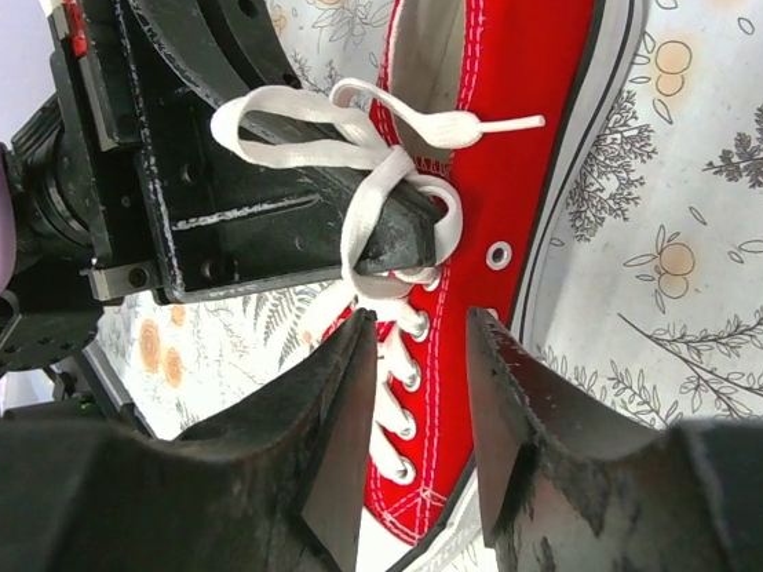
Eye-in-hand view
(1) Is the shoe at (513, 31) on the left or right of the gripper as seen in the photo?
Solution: right
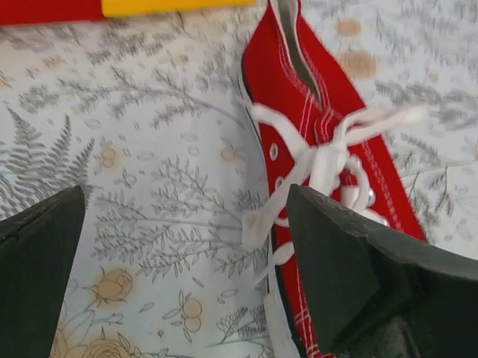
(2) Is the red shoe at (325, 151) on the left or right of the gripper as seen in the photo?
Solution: right
